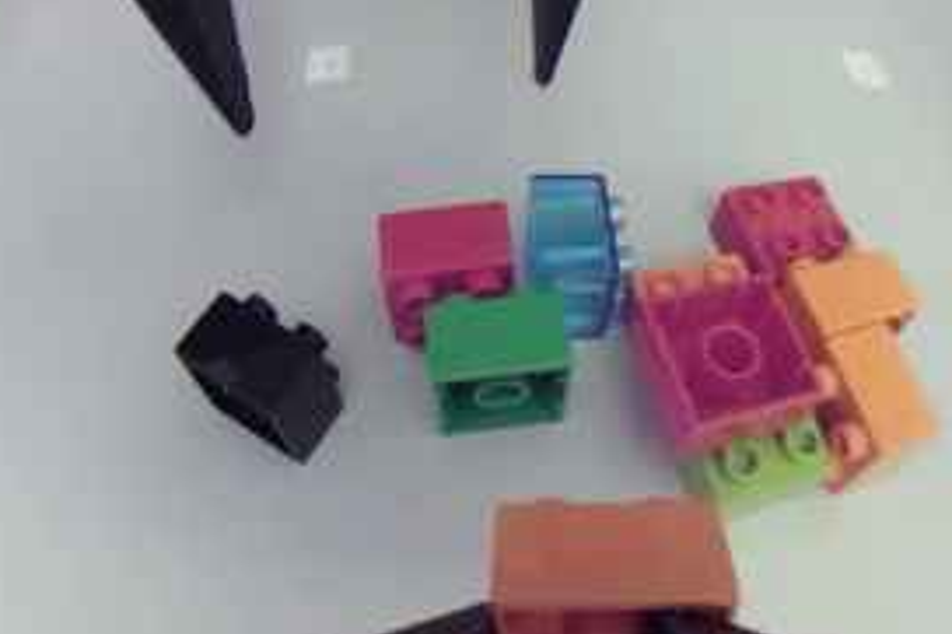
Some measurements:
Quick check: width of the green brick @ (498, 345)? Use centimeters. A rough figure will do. 3cm
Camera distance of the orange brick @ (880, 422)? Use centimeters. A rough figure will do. 18cm
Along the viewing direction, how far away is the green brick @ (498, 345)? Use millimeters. 173mm
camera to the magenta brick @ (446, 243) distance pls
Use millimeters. 183mm
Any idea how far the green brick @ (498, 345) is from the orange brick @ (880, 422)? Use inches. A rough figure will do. 3in
